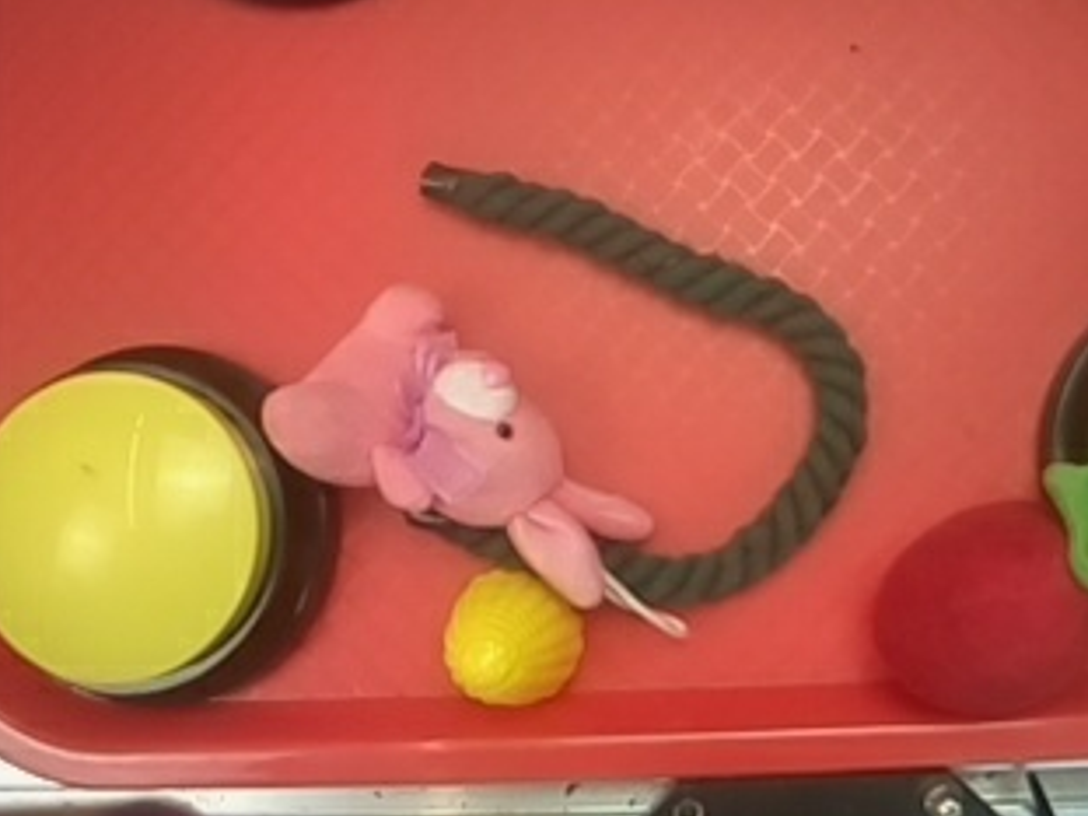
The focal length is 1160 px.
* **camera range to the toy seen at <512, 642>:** 25.8 cm
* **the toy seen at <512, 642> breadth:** 3.1 cm
